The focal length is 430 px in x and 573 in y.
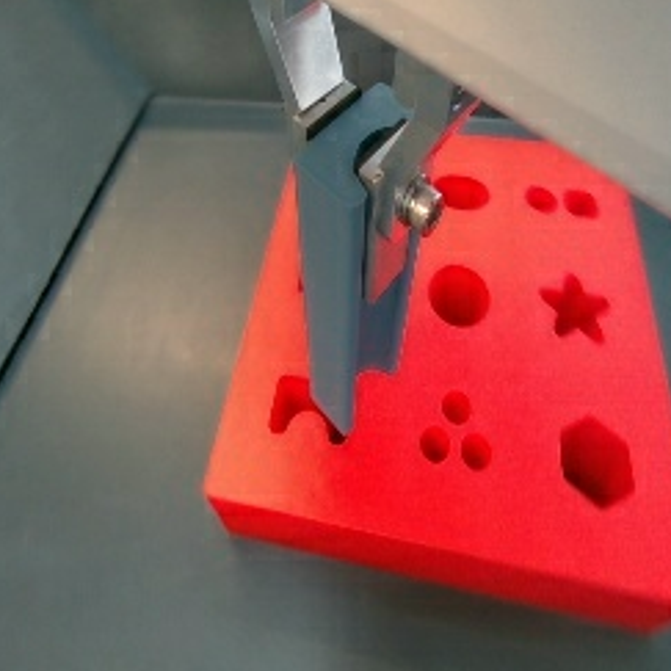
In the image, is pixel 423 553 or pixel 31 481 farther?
pixel 31 481

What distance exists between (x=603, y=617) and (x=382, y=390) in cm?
13.8

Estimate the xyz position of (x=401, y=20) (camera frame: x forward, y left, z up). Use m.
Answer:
(0.077, -0.012, 0.042)

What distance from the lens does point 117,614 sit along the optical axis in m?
0.23

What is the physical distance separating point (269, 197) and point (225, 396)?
148 mm

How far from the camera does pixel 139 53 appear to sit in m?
0.42

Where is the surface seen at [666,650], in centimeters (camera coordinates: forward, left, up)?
(21.5, -16.5, -11.8)

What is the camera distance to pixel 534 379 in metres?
0.23

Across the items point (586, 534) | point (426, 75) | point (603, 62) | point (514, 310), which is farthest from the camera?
point (514, 310)

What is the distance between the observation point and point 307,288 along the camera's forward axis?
0.15 m

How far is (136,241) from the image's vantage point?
357 mm

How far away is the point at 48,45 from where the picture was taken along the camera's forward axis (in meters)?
0.38

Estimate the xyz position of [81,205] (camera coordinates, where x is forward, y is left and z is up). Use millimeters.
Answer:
(371, 222, 85)

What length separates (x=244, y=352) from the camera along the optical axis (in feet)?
0.80

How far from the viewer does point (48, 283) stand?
34.0 centimetres

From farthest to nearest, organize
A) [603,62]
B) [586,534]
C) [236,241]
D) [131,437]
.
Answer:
[236,241], [131,437], [586,534], [603,62]

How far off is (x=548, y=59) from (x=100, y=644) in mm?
274

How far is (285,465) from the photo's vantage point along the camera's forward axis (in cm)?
21.5

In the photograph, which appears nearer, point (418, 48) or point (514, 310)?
point (418, 48)

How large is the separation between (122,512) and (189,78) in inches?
12.86

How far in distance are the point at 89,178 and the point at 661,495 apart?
44.6 cm

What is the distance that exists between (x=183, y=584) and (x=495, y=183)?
0.892 ft

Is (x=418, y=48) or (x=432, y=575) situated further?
(x=432, y=575)
